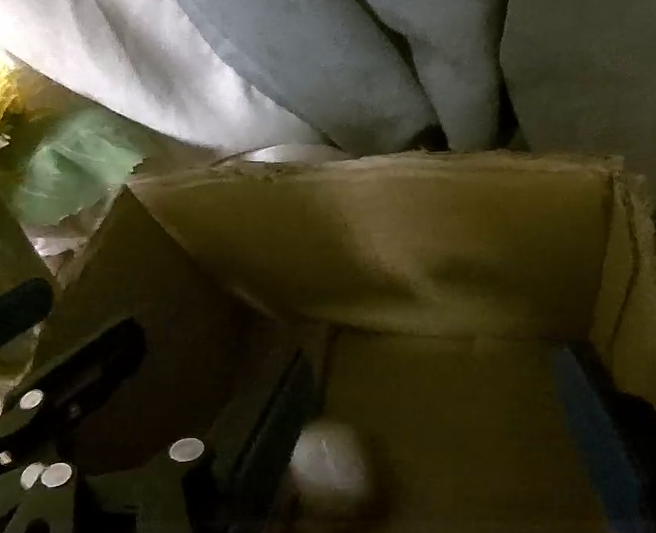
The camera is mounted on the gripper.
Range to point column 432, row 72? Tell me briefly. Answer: The camera is 0.207 m from point column 432, row 72.
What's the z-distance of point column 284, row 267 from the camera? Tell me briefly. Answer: Its depth is about 0.251 m.
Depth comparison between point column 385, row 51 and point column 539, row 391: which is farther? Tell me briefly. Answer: My answer is point column 539, row 391.
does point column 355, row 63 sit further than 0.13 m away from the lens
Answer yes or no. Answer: Yes
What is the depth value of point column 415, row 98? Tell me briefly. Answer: Close to 0.219 m.
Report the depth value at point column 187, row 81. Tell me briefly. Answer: About 0.293 m from the camera.
